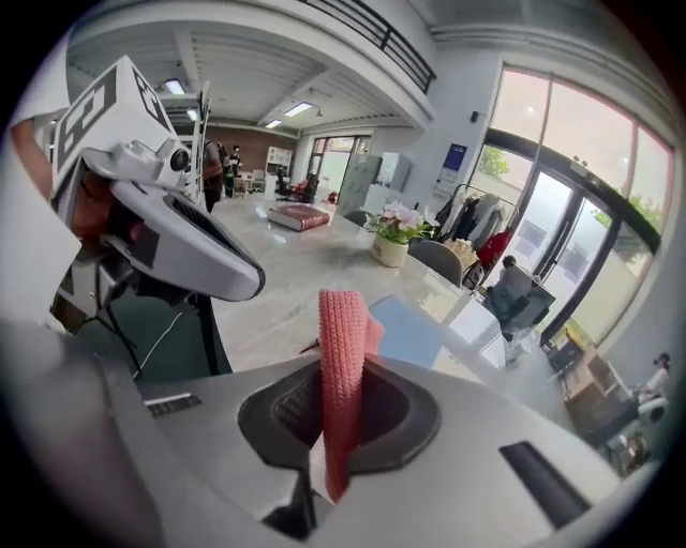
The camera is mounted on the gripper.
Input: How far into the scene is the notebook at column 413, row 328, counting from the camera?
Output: ~28.5 centimeters
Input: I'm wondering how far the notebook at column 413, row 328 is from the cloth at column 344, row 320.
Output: ~25.6 centimeters
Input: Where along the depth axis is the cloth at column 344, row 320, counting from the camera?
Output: ~7.9 centimeters
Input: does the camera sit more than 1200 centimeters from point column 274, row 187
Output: no
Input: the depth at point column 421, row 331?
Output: ~28.3 centimeters
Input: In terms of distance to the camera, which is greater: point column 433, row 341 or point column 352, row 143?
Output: point column 352, row 143
